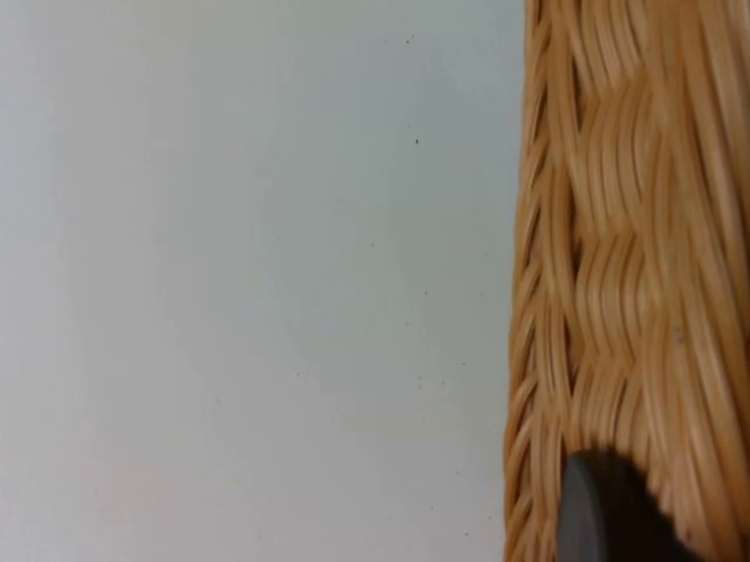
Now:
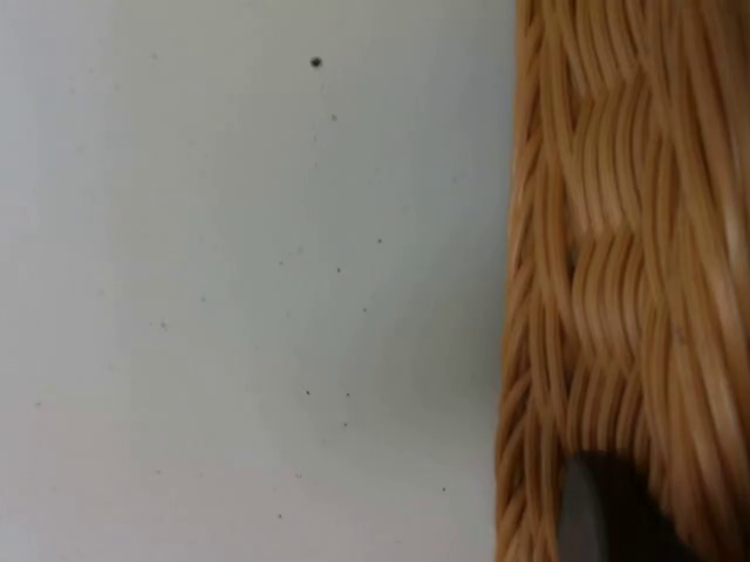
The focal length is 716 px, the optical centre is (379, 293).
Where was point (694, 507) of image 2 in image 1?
on the gripper
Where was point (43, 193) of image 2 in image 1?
[408, 441]
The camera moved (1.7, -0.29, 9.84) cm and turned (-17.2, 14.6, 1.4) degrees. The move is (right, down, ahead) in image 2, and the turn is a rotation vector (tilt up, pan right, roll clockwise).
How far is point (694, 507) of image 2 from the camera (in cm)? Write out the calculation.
Same point in image 1: it moves with the camera, so can't triangulate
Depth: about 9.2 cm
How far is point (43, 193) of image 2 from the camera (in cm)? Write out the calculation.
Same point in image 1: (408, 441)
Lens distortion: small
Corrected for the turn = (408, 441) rotated by (17.2, -14.6, -1.4) degrees = (224, 225)
Disparity in x = 224 - 43 = 181 px
Pixels from centre = 224 - 379 = -155 px
Depth = (focal length * move right - pixels from centre * move ahead) / disparity = (716 * 1.7 - (-155) * 9.84) / 181 = (1217.2 - (-1525.2)) / 181 = 2742.4 / 181 = 15.2 cm
